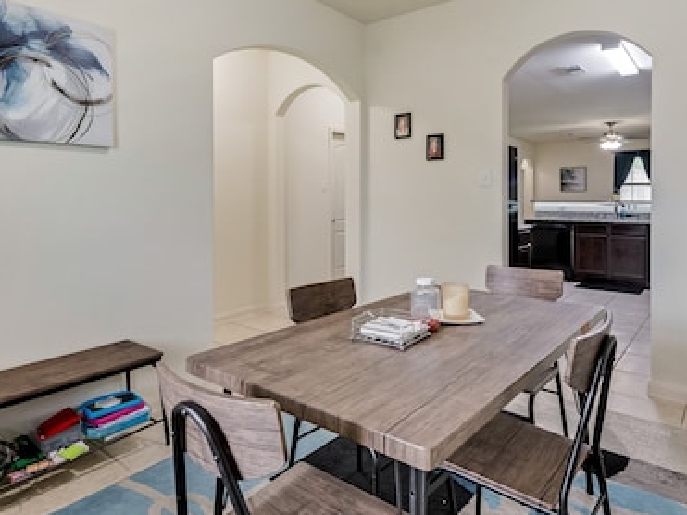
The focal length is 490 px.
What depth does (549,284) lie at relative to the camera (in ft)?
7.75

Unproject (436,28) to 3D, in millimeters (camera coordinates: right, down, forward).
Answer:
(704, -1732, 3508)

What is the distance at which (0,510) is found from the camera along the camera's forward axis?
6.59ft

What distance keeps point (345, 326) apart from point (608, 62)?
4521 mm

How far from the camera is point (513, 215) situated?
17.0 feet

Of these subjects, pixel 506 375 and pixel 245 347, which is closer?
pixel 506 375

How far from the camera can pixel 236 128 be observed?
4.50 meters

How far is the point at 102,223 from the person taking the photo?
2.48 metres

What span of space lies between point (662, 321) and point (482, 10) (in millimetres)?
2307

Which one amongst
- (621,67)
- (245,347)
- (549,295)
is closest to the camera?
(245,347)

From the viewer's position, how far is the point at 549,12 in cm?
294

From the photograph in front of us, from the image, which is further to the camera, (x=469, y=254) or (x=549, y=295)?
(x=469, y=254)

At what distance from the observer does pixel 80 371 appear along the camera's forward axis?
2164 mm

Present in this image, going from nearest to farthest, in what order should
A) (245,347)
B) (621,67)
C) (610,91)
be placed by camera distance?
(245,347), (621,67), (610,91)

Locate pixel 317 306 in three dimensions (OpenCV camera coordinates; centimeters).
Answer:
(-11, 20, 218)

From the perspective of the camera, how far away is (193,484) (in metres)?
2.13

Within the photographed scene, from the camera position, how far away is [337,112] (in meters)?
5.12

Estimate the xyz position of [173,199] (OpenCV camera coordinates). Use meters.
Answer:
(-0.93, -0.34, 2.74)

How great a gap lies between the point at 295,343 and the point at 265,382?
315mm

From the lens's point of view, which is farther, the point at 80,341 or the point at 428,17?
the point at 428,17

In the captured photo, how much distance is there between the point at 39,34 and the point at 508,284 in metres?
2.47

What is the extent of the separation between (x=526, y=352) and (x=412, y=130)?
2.61m

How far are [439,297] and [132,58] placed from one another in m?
1.94
